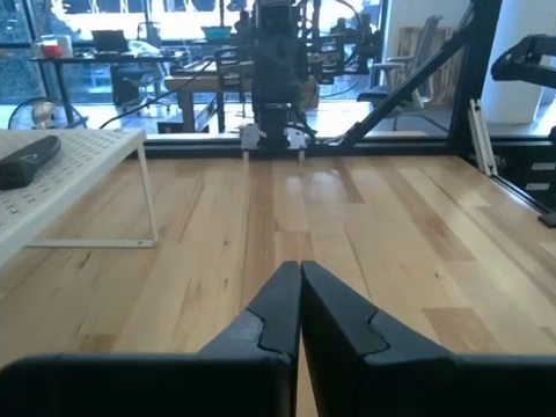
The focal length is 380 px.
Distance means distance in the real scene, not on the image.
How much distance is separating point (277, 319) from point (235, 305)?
292mm

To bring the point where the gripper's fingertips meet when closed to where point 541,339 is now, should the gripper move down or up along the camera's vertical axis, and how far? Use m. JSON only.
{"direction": "down", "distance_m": 0.089}

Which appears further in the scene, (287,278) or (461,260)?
(461,260)

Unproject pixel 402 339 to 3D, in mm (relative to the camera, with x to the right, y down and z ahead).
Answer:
(20, 22, 62)

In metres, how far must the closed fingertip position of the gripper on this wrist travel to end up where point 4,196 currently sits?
0.229

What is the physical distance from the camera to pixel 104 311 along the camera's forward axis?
0.341 meters

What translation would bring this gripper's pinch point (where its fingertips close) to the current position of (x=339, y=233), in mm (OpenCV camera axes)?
(69, 11, 360)

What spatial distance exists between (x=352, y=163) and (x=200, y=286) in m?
0.426

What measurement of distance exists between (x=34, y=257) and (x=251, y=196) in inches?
11.51

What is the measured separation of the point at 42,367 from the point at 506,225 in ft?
1.821

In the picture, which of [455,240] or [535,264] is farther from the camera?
[455,240]

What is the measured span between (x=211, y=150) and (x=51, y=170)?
468mm

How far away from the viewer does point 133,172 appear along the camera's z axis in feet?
2.215

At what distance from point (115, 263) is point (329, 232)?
0.834ft

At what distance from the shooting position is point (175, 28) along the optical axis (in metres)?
3.501

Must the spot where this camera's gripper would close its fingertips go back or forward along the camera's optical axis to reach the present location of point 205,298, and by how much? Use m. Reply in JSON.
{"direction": "forward", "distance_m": 0.248}

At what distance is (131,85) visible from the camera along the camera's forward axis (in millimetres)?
3584

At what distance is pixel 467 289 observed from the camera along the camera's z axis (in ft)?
1.215

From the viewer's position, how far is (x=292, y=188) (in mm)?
598

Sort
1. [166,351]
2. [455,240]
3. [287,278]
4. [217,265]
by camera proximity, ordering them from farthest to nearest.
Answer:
[455,240], [217,265], [166,351], [287,278]

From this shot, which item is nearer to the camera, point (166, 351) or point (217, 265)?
point (166, 351)

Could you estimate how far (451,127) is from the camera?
0.731 meters

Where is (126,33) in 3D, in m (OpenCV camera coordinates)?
(-1.446, -1.679, 3.551)

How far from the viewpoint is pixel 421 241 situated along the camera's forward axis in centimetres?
45.2

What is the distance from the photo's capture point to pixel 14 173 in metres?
0.244

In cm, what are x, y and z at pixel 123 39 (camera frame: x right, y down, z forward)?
(-148.0, -161.3, 355.2)

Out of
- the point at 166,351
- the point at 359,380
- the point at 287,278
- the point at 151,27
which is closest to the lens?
the point at 359,380
